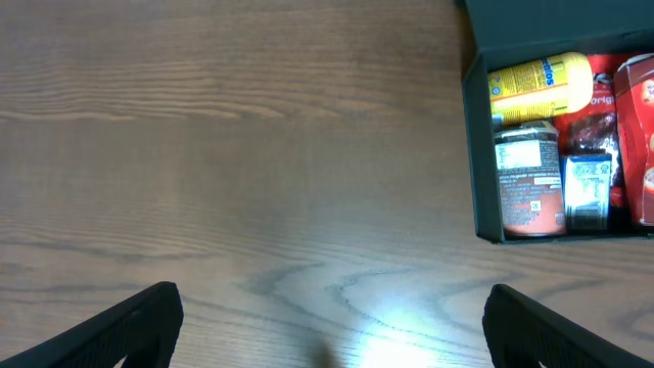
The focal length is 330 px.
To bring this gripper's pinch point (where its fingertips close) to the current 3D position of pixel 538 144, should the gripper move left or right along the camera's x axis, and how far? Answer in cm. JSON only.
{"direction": "right", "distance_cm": 19.5}

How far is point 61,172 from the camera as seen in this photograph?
492 millimetres

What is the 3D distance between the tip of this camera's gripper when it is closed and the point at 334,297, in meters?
0.325

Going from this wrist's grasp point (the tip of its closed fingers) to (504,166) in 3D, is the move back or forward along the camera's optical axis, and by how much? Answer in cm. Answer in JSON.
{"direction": "forward", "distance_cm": 22.1}

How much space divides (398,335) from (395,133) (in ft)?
0.784

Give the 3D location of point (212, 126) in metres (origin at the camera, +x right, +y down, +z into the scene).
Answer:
(-0.157, -0.078, 0.447)

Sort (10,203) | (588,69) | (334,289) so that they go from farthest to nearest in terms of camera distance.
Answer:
(10,203), (334,289), (588,69)

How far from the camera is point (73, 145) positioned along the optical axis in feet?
1.611

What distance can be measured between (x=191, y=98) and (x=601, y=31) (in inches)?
18.16

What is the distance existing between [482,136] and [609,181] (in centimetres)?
11.9

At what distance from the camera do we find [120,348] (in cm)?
7.2

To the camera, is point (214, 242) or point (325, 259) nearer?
point (325, 259)

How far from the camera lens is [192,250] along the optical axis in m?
0.443

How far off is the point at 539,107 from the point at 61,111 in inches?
24.99

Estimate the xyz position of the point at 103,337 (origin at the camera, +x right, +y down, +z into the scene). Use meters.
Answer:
(-0.046, 0.031, 0.067)

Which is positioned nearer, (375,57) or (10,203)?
(375,57)

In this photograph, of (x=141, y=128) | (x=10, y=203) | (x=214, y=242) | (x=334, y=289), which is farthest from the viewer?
(x=10, y=203)

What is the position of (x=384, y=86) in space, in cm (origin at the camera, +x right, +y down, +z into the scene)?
(6.9, -11.9, 40.6)

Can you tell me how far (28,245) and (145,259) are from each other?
206mm

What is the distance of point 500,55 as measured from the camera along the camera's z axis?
0.314m

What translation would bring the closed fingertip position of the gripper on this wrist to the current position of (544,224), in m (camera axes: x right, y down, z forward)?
(0.197, 0.003, 0.204)

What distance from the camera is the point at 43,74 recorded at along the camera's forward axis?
0.510 m

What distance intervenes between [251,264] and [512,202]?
0.307 meters

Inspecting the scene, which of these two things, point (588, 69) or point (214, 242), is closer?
point (588, 69)

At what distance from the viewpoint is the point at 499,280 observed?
369 mm

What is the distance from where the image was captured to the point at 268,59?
0.437 m

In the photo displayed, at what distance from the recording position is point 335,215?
40.8 cm
